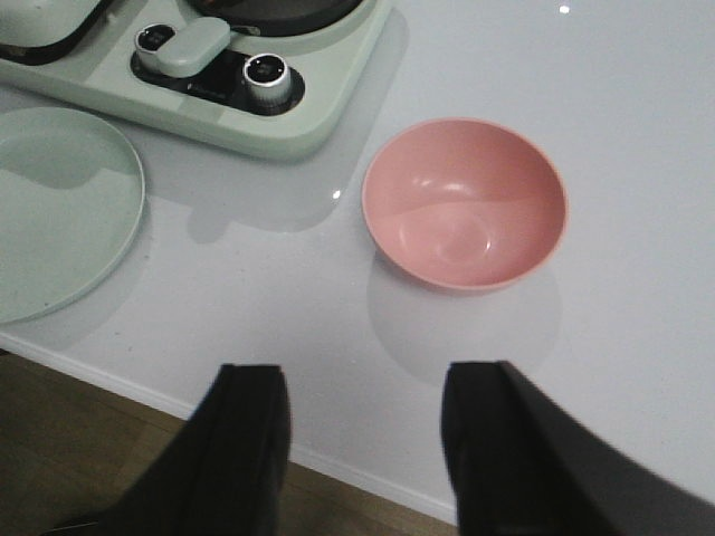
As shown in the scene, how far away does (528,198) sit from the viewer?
38.5 cm

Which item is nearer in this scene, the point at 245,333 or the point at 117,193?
the point at 245,333

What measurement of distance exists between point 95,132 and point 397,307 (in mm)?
275

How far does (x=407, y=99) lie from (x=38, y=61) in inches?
11.29

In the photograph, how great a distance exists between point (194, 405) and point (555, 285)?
26.2 centimetres

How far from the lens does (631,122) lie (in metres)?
0.465

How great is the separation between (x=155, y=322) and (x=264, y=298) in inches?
2.96

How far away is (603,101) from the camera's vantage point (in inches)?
18.71

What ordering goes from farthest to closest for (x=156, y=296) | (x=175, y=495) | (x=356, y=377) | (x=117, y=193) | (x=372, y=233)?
(x=117, y=193) → (x=156, y=296) → (x=356, y=377) → (x=372, y=233) → (x=175, y=495)

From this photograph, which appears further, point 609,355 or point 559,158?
point 559,158

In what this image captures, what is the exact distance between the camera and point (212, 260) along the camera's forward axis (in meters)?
0.404

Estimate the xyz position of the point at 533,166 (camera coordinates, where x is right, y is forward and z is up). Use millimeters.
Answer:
(126, 387, 62)

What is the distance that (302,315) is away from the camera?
0.386 metres

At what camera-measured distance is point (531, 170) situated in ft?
1.273

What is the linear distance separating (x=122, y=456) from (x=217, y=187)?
33.98 inches

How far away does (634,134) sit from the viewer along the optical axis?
45.9 cm

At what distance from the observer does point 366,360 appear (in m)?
0.372

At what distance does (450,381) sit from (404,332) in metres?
0.276

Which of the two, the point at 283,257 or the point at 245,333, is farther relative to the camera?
the point at 283,257

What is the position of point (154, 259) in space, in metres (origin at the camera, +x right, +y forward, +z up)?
(-0.146, 0.404, -0.003)

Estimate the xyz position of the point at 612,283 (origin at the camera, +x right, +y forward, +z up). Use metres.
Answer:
(0.186, 0.398, -0.020)

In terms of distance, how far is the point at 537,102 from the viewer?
18.69 inches

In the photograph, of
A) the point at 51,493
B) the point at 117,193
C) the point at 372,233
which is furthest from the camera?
the point at 51,493
